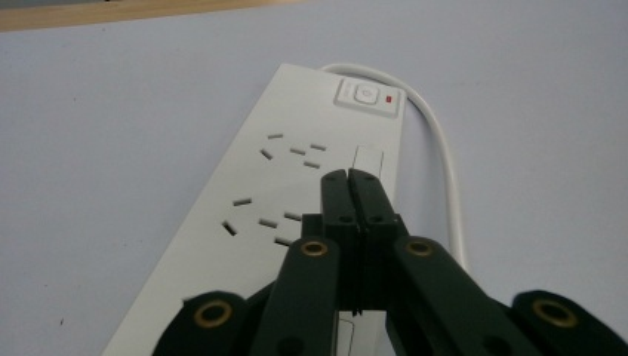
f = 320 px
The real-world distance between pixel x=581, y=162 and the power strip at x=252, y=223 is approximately 221 millimetres.
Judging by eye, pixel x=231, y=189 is 146 millimetres from the camera.
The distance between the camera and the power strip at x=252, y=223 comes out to 136 millimetres.
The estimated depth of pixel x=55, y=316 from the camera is 129 millimetres.
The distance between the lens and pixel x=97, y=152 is 185 millimetres.
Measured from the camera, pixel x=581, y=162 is 213 millimetres away.
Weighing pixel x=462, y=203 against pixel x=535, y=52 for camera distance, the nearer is pixel x=462, y=203.
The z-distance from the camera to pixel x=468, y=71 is 273 millimetres.
